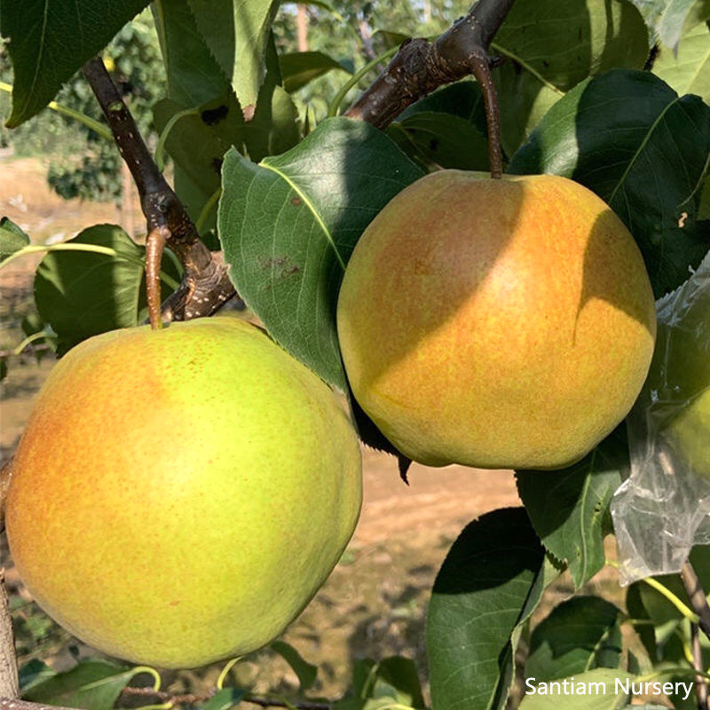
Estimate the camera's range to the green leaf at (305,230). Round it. 40 centimetres
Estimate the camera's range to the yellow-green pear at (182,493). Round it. 37 centimetres
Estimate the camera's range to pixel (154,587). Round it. 37 centimetres
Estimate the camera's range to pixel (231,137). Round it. 49 centimetres
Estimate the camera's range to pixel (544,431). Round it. 37 centimetres
